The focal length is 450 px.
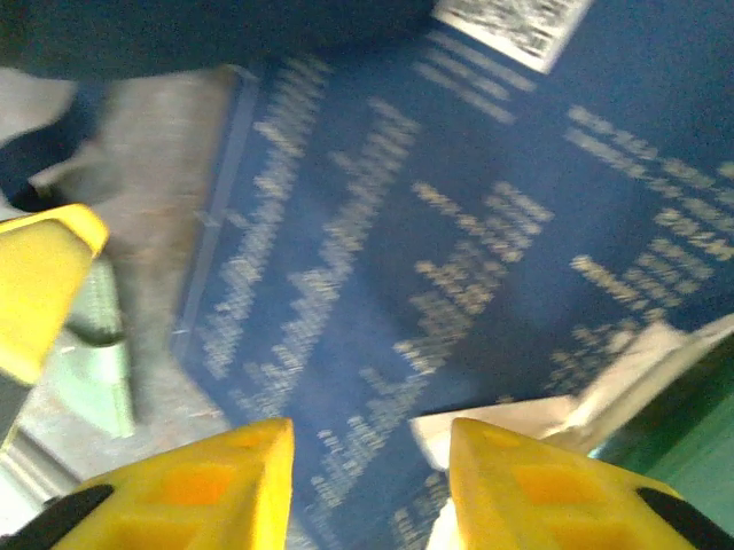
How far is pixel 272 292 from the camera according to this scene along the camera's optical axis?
13.6cm

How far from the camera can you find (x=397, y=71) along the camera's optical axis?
0.09 m

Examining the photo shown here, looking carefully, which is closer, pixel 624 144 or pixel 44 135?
pixel 624 144

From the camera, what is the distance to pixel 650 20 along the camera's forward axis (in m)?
0.07

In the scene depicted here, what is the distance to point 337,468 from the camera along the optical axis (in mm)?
136

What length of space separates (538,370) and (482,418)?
0.059 feet

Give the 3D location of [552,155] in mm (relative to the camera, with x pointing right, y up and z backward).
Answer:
(32, 20, -78)

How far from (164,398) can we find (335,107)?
0.18m

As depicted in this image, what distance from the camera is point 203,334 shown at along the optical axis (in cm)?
16.7

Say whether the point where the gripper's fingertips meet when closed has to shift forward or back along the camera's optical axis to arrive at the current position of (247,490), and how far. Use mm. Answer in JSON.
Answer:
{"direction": "back", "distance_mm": 30}

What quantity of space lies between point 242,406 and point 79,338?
0.12 m

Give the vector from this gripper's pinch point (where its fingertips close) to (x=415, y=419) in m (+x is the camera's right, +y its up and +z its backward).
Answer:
(0.011, -0.002, -0.019)

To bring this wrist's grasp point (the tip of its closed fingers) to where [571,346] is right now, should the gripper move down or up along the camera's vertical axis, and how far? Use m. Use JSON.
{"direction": "up", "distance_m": 0.021}

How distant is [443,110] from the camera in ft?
0.29

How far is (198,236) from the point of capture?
15.6cm

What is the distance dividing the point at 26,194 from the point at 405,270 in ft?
0.72

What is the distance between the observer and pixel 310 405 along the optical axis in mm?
137

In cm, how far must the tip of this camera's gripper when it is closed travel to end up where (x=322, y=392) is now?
4.2

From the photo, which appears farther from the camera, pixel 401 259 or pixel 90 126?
pixel 90 126

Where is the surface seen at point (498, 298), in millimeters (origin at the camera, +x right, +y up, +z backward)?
(26, -5, -90)

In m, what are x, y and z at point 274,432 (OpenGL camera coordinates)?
(-0.018, -0.030, -0.082)

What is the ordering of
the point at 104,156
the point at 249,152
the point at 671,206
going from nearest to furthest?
1. the point at 671,206
2. the point at 249,152
3. the point at 104,156

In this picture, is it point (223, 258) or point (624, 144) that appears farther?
point (223, 258)

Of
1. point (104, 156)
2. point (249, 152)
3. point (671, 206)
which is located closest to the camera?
point (671, 206)

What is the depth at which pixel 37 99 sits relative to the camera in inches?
8.77

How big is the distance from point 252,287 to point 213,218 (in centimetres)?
2.8

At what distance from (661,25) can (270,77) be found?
8.7cm
